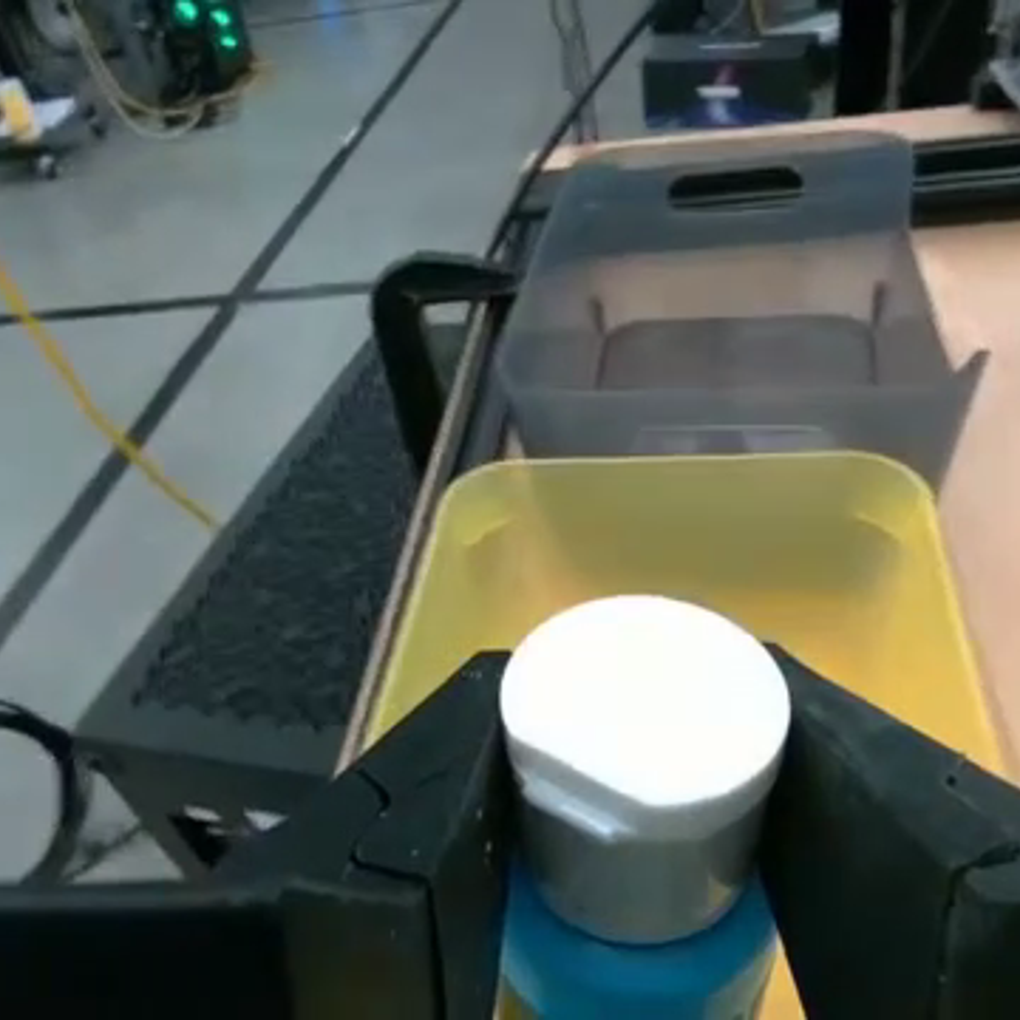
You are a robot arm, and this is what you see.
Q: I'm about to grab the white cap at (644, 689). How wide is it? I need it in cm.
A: I'd estimate 2.7 cm.
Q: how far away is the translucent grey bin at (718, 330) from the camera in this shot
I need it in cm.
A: 41.9 cm.
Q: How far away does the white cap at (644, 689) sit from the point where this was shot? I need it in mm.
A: I'd say 87 mm.
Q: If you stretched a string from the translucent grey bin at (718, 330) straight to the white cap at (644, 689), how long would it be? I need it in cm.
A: I'd say 35.5 cm.
